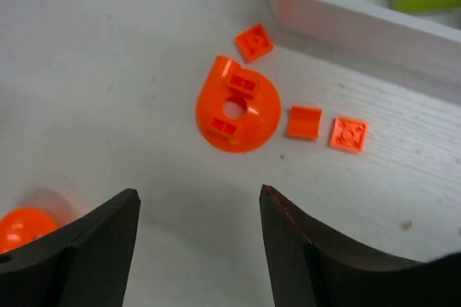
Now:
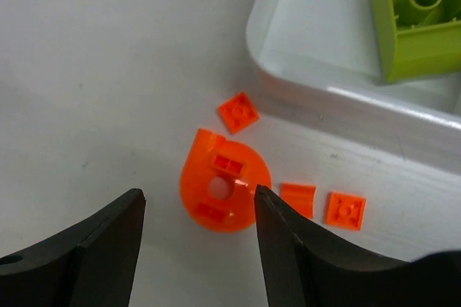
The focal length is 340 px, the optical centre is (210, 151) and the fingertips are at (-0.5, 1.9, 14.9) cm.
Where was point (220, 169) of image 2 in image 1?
[235, 88]
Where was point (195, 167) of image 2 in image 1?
[212, 87]
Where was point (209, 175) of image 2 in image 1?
[224, 94]
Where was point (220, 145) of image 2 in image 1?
[236, 70]
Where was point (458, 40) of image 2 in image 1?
out of view
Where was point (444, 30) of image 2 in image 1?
out of view
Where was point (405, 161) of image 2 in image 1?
[408, 91]
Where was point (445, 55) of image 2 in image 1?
out of view
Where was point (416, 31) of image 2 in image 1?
out of view
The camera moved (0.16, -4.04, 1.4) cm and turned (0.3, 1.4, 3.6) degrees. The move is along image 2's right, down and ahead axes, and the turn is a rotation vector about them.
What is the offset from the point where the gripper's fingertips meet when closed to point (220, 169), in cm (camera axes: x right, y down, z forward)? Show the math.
In image 1: (235, 88)
Lens distortion: small
Without the rotation = (235, 88) rotated by (-0.3, -1.4, -3.6) degrees = (223, 89)
Shift in y = 89 - 169 = -80 px
Pixels from centre = 89 - 151 = -62 px
Depth = (focal length * move down - pixels from centre * move ahead) / shift = (340 * (-4.04) - (-62) * 1.4) / (-80) = (-1373.6 - (-86.8)) / (-80) = -1286.8 / (-80) = 16.1 cm
Right of the camera = (x - centre x) * depth / focal length = (220 - 210) * 16.1 / 340 = 0.5 cm
Down from the camera = (y - centre y) * depth / focal length = (169 - 151) * 16.1 / 340 = 0.9 cm
Offset = (right, down, depth) - fingertips = (0.5, 0.9, 16.1) - (-0.5, 1.9, 14.9) = (1.0, -1.0, 1.2) cm
Is that point where the fingertips would close? maybe
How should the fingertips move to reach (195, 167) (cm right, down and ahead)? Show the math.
In image 1: (212, 87)
Lens distortion: small
Without the rotation = (212, 87) rotated by (-0.3, -1.4, -3.6) degrees = (200, 89)
Shift in y = 89 - 167 = -78 px
Pixels from centre = 89 - 151 = -62 px
Depth = (focal length * move down - pixels from centre * move ahead) / shift = (340 * (-4.04) - (-62) * 1.4) / (-78) = (-1373.6 - (-86.8)) / (-78) = -1286.8 / (-78) = 16.5 cm
Right of the camera = (x - centre x) * depth / focal length = (195 - 210) * 16.5 / 340 = -0.7 cm
Down from the camera = (y - centre y) * depth / focal length = (167 - 151) * 16.5 / 340 = 0.8 cm
Offset = (right, down, depth) - fingertips = (-0.7, 0.8, 16.5) - (-0.5, 1.9, 14.9) = (-0.2, -1.1, 1.6) cm
Is that point where the fingertips would close? no
